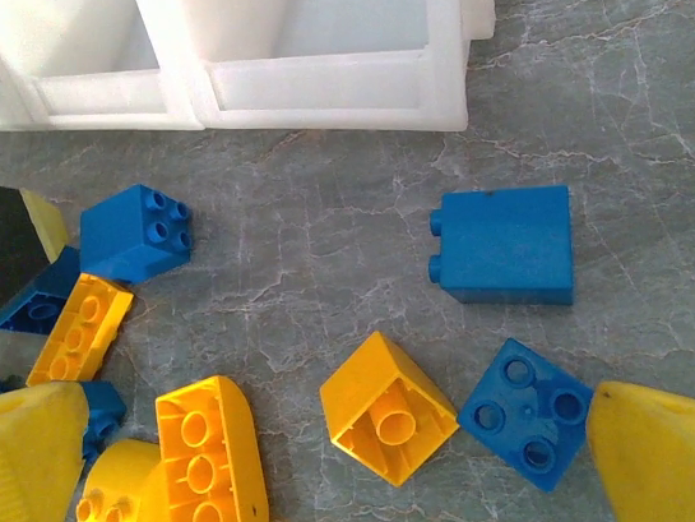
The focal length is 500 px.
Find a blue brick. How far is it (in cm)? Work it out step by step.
Pixel: (523, 409)
Endpoints: (501, 459), (559, 369)
Size in the image = √((559 - 501)² + (459 - 369)²) = 107 px
Actual size ≈ 3.1 cm
Distance = focal length · actual size / size in the image = 500 · 3.1 / 107 = 14.5 cm
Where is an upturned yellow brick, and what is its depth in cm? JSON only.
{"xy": [387, 407], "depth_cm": 16.0}
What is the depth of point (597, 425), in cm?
9.1
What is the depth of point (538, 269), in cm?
14.4
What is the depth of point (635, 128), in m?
0.176
